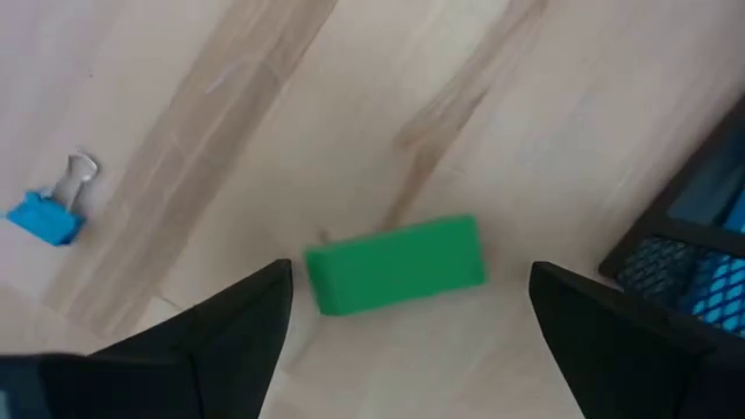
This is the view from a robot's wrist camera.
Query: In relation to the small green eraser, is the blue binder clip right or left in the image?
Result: left
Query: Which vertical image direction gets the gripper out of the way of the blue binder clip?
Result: down
